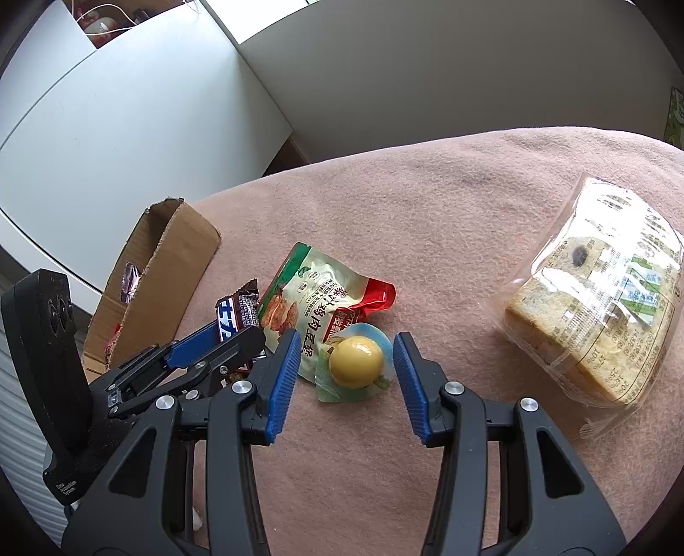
Question: Given pixel (419,338) and pixel (127,289), return the one closer to the camera.
Answer: Pixel (419,338) sits closer.

Question: is the camera less than 200 mm away from pixel (313,469)
Answer: Yes

Question: does pixel (518,146) exceed 260 mm in distance from the camera
Answer: No

Question: What's the distance to pixel (243,477) from the camera position? No need to be exact.
Answer: 43 mm, roughly.

